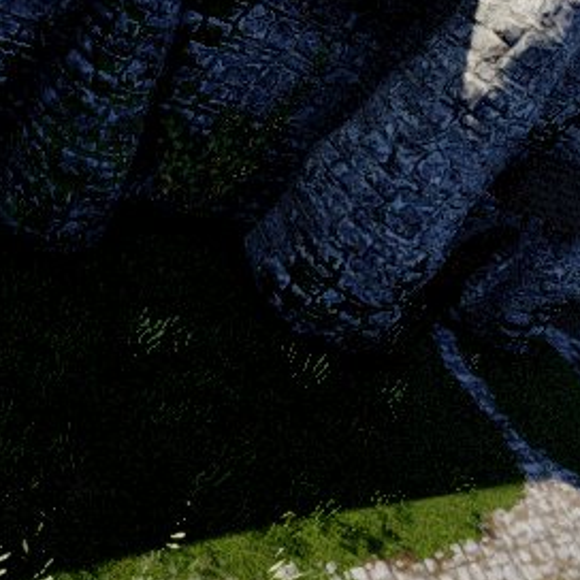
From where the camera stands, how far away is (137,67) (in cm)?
1232

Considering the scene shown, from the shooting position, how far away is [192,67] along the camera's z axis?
14248 mm

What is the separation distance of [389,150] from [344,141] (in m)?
1.41

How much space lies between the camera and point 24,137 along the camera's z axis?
1275 centimetres

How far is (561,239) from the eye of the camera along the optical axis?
832 inches

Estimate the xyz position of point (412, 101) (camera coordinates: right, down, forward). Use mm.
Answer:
(2697, -4280, 14735)

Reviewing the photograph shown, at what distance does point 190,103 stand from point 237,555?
9040 millimetres

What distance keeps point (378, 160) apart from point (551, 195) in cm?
519

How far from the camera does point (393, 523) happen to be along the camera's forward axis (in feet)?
47.2

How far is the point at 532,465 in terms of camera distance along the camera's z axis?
19.2 metres

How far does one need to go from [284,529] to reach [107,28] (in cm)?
936

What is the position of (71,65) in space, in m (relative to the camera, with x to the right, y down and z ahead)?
(-4.16, -4.30, 12.13)

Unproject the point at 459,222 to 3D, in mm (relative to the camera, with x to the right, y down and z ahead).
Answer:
(3989, -1768, 16464)

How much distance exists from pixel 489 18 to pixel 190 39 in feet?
20.6

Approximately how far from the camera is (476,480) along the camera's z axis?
56.2ft

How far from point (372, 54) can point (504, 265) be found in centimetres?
805

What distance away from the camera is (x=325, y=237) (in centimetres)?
1628

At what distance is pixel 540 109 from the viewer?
14853 millimetres
